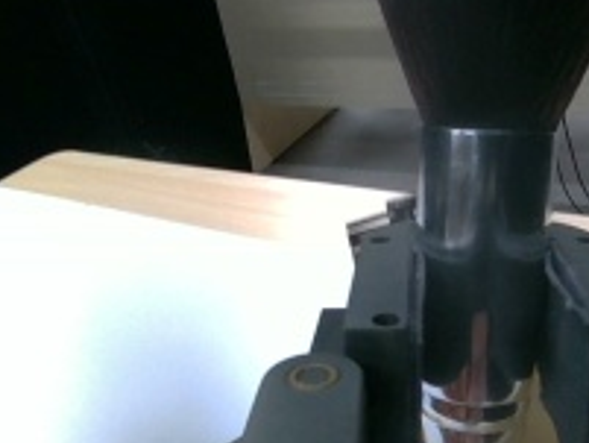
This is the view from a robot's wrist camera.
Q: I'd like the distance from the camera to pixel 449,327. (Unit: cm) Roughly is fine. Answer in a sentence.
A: The distance from the camera to pixel 449,327 comes out to 8 centimeters.
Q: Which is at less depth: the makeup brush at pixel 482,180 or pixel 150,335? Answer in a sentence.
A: Of the makeup brush at pixel 482,180 and pixel 150,335, the camera is closer to the makeup brush at pixel 482,180.
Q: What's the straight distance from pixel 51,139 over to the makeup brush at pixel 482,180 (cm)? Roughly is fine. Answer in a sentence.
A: Pixel 51,139 and the makeup brush at pixel 482,180 sit about 156 centimeters from each other.
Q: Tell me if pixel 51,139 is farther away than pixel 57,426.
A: yep
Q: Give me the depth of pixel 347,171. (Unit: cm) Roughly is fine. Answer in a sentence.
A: In camera coordinates, pixel 347,171 has a depth of 187 centimeters.
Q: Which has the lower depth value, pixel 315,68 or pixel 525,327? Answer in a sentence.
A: Of pixel 315,68 and pixel 525,327, the shallower in depth is pixel 525,327.
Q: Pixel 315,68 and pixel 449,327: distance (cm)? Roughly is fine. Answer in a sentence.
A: In the real scene, pixel 315,68 and pixel 449,327 are separated by 168 centimeters, point to point.
